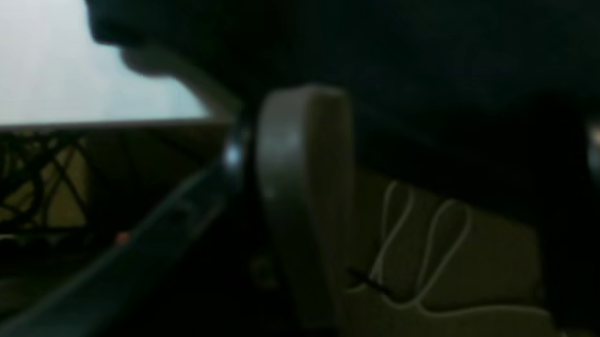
What is the depth value of pixel column 514, row 294? Round it.
Answer:
Around 87 cm.
what depth is pixel column 376, row 302 at
Round it.
Answer:
Somewhere near 90 cm.
Which of pixel column 358, row 296 or pixel column 150, row 88 is the shorter distance from the camera?
Answer:
It looks like pixel column 150, row 88 is nearer.
